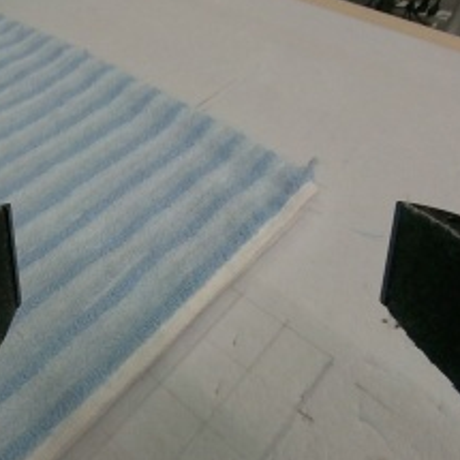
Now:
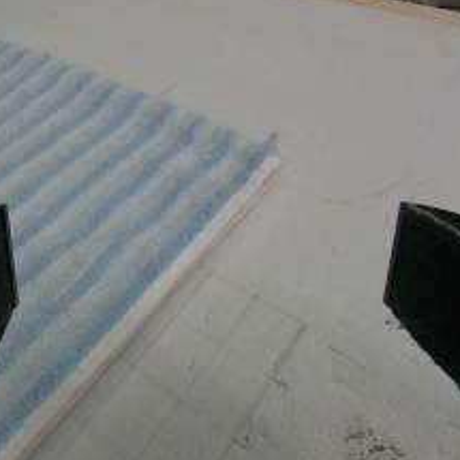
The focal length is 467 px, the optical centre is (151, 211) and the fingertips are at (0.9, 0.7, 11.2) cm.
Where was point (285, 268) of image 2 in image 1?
[316, 298]
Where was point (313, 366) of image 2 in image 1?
[339, 402]
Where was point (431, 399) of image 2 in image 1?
[456, 449]
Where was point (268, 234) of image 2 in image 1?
[302, 262]
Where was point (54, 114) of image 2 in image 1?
[92, 114]
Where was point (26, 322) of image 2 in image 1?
[56, 327]
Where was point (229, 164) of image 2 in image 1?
[265, 185]
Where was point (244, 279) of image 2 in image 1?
[275, 305]
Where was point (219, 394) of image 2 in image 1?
[244, 421]
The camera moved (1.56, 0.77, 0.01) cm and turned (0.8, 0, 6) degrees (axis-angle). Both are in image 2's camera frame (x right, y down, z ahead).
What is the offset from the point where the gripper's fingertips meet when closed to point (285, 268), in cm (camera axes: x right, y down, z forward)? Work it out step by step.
Same point in image 1: (316, 298)
Lens distortion: small
Without the rotation = (316, 298) rotated by (-0.8, 0, -6) degrees = (325, 287)
Parallax in x = 325 - 285 = 40 px
Pixels from centre = 325 - 151 = 174 px
Depth = (focal length * move right - pixels from centre * move ahead) / parallax = (467 * 1.56 - 174 * 0.01) / 40 = (728.52 - 1.74) / 40 = 726.78 / 40 = 18.2 cm
Right of the camera = (x - centre x) * depth / focal length = (285 - 151) * 18.2 / 467 = 5.2 cm
Down from the camera = (y - centre y) * depth / focal length = (268 - 211) * 18.2 / 467 = 2.2 cm
Offset = (right, down, depth) - fingertips = (5.2, 2.2, 18.2) - (0.9, 0.7, 11.2) = (4.3, 1.5, 7.0) cm
Would the fingertips close on that exact spot? no
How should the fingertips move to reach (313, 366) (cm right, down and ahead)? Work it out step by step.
Same point in image 1: (339, 402)
Lens distortion: small
Without the rotation = (339, 402) rotated by (-0.8, 0, -6) degrees = (359, 389)
Parallax in x = 359 - 313 = 46 px
Pixels from centre = 359 - 151 = 208 px
Depth = (focal length * move right - pixels from centre * move ahead) / parallax = (467 * 1.56 - 208 * 0.01) / 46 = (728.52 - 2.08) / 46 = 726.44 / 46 = 15.8 cm
Right of the camera = (x - centre x) * depth / focal length = (313 - 151) * 15.8 / 467 = 5.5 cm
Down from the camera = (y - centre y) * depth / focal length = (366 - 211) * 15.8 / 467 = 5.2 cm
Offset = (right, down, depth) - fingertips = (5.5, 5.2, 15.8) - (0.9, 0.7, 11.2) = (4.6, 4.5, 4.6) cm
Would the fingertips close on that exact spot? no
